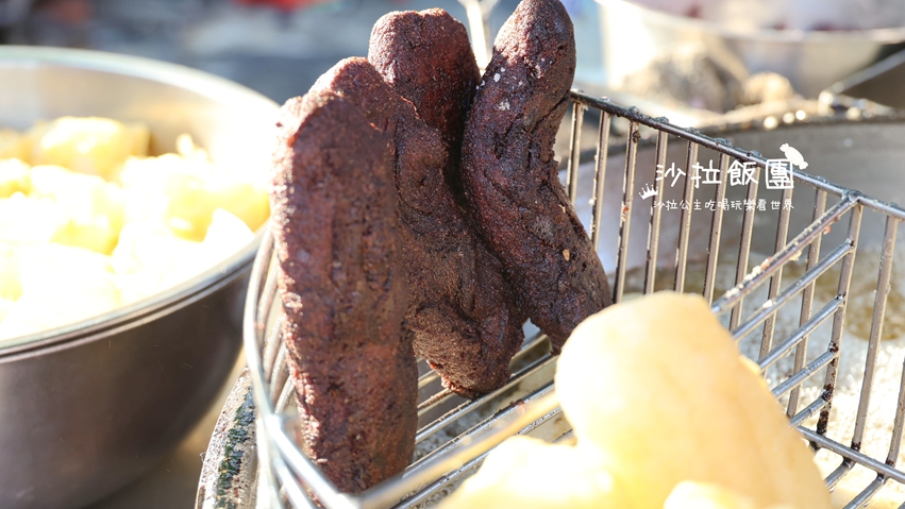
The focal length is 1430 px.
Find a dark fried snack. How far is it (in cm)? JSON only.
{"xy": [344, 290], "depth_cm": 63.6}
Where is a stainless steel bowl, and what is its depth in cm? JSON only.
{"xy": [778, 3], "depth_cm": 125.6}
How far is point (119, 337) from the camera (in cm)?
70.7
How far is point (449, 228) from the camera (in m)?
0.70
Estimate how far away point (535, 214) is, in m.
0.71
